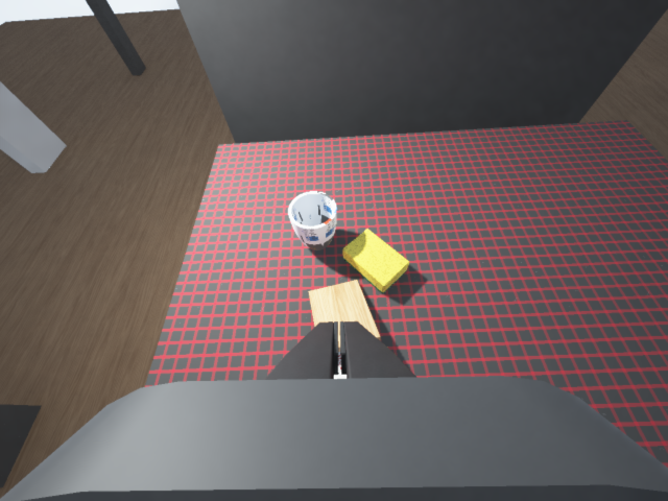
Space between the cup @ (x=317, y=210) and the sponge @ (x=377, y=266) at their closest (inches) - 1.2 inches
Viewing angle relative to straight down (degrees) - 32°
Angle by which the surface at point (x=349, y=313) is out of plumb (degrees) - 68°
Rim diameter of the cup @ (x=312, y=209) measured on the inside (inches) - 2.8 inches
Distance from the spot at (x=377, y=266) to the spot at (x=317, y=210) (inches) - 6.1 inches
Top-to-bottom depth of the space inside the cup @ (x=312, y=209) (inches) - 3.3 inches
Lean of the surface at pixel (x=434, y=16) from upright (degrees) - 0°
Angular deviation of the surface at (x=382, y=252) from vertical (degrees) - 90°
